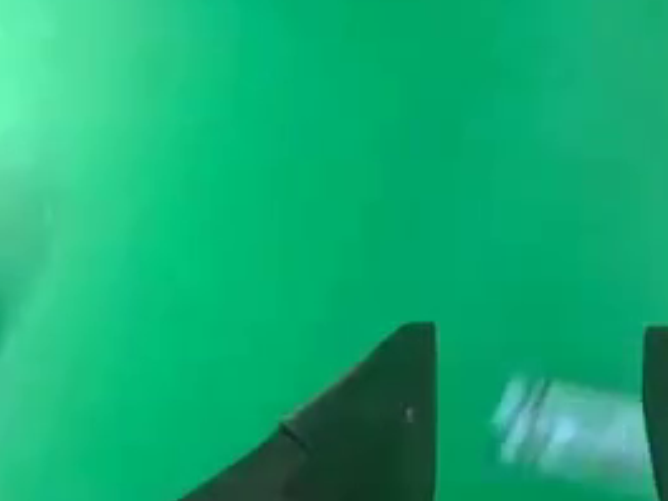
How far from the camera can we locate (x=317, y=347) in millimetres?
260

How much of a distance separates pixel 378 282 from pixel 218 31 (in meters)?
0.108

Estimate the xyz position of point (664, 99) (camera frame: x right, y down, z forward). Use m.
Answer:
(0.101, -0.046, 0.238)

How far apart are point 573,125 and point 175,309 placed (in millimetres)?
141

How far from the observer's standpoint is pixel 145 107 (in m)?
0.297

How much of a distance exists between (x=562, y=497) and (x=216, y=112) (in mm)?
168

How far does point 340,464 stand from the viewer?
6.9 cm

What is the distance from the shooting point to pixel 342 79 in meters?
0.274

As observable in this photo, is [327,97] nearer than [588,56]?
No

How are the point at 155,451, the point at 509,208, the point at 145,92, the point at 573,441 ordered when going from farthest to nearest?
the point at 145,92 > the point at 155,451 > the point at 509,208 > the point at 573,441

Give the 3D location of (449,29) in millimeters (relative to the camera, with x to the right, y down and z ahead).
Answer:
(38, -73, 266)

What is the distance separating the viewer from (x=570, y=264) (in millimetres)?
239

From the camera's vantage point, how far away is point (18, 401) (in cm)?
29.1

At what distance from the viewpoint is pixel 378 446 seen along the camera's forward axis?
0.072 m

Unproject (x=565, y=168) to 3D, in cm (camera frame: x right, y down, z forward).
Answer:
(7.1, -2.5, 24.4)

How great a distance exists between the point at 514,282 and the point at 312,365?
0.068m

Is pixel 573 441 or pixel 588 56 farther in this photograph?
pixel 588 56

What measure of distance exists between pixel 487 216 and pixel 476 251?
0.011 meters

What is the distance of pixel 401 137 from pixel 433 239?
0.036m

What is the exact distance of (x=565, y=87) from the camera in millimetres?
249

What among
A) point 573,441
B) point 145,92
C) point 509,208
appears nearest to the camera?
point 573,441

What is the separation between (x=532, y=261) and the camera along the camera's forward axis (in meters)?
0.243

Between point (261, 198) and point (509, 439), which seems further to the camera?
point (261, 198)
